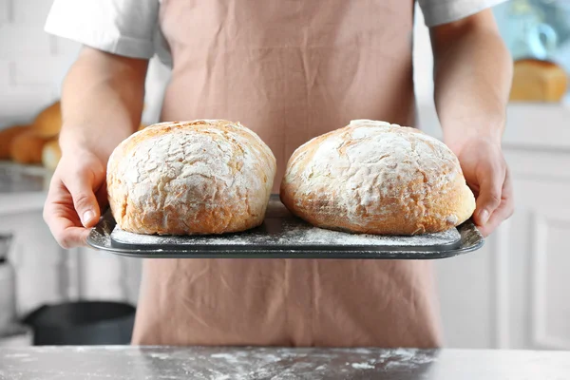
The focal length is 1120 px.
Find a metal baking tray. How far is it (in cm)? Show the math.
Pixel: (284, 243)
Edges: (87, 240), (481, 243)
Apparent span = sqrt((481 - 87)**2 + (243 - 240)**2) = 394 px
Physical span ~ 38.5 cm
Distance = focal length * physical span / apparent span = 1120 * 38.5 / 394 = 109.4 cm
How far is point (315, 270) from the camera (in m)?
1.370
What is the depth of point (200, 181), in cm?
112.7
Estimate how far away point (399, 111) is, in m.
1.423
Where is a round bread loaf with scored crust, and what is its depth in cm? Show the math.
Pixel: (377, 180)
Edges: (286, 175), (470, 190)
Apparent span = sqrt((470 - 286)**2 + (190 - 175)**2) = 185 px
Physical span ~ 18.9 cm
Distance = focal length * physical span / apparent span = 1120 * 18.9 / 185 = 114.4 cm
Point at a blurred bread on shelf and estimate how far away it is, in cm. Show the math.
Pixel: (538, 82)
Edges: (513, 80), (567, 83)
Apparent span = sqrt((567 - 513)**2 + (83 - 80)**2) = 54 px
Physical span ~ 10.8 cm
Distance = focal length * physical span / apparent span = 1120 * 10.8 / 54 = 224.0 cm
